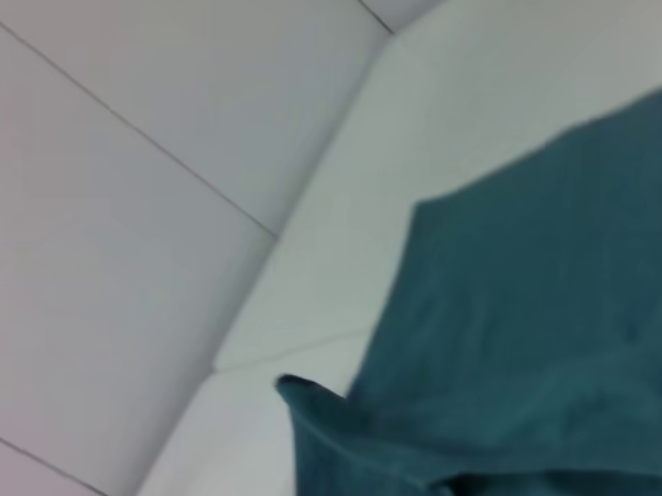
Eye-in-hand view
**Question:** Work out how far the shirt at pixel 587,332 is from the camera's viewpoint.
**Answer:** Maybe 47.3 cm.

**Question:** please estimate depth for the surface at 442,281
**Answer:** Estimated at 65.0 cm.

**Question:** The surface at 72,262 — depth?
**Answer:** 93.6 cm.

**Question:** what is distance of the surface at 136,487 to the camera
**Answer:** Looks like 91.6 cm.

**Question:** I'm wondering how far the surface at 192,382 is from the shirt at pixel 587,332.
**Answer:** They're about 60.2 cm apart.

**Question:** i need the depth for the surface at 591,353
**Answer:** 45.7 cm.

